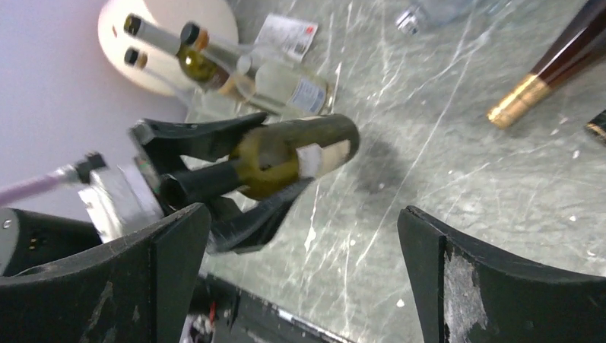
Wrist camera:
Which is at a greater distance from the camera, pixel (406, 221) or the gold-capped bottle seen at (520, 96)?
gold-capped bottle seen at (520, 96)
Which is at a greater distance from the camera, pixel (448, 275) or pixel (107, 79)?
pixel (107, 79)
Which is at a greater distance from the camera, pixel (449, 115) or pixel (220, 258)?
pixel (220, 258)
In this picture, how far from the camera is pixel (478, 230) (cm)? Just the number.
37.7
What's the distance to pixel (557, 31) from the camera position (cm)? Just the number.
36.3
